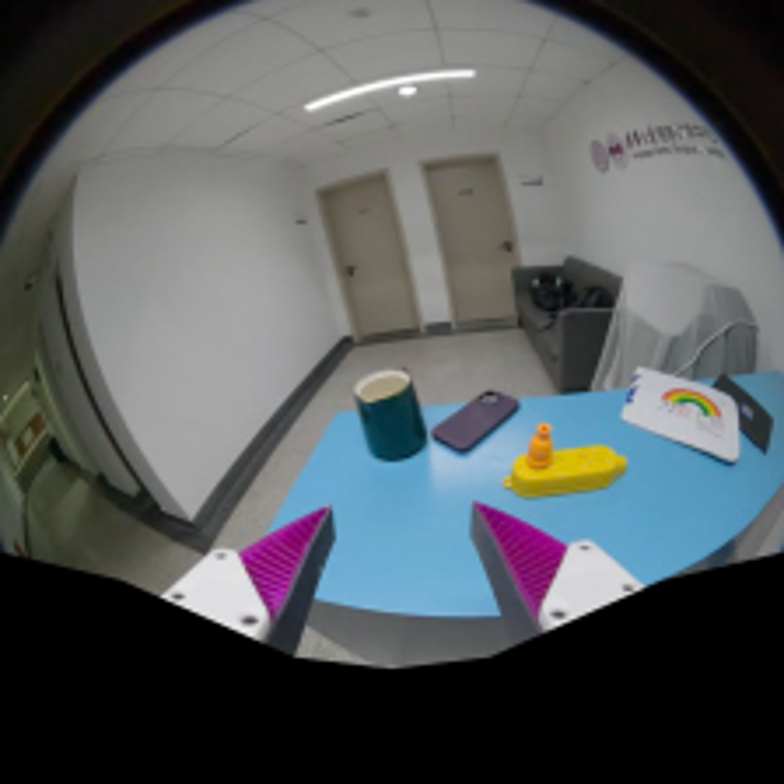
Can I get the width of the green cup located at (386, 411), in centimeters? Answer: 8.9 cm.
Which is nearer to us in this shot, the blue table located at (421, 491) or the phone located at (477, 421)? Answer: The blue table.
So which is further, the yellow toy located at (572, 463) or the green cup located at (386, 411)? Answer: The green cup.
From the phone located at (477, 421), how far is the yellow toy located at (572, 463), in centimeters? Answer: 19.0 cm.
